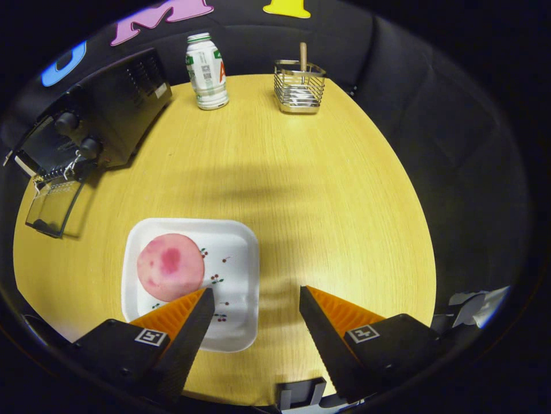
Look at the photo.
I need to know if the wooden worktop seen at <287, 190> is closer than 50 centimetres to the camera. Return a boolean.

True

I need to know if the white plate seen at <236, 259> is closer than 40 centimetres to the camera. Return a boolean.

True

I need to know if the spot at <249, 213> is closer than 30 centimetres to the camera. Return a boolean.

True

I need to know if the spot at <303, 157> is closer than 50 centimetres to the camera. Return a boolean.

True

